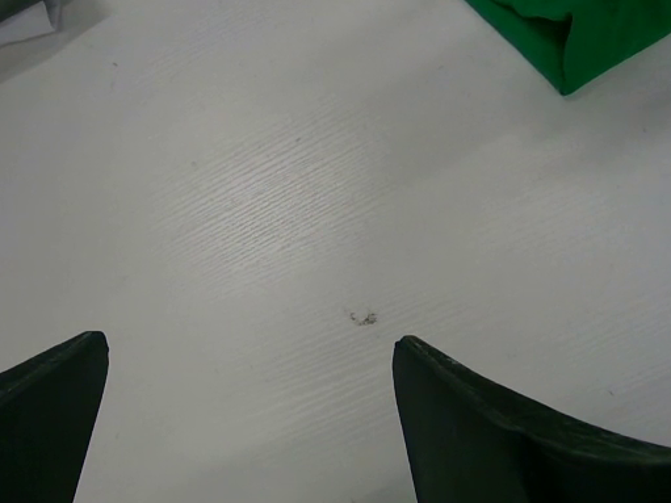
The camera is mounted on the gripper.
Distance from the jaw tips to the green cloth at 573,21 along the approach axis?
226 mm

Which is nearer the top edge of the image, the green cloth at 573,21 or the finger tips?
the green cloth at 573,21

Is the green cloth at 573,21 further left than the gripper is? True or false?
false

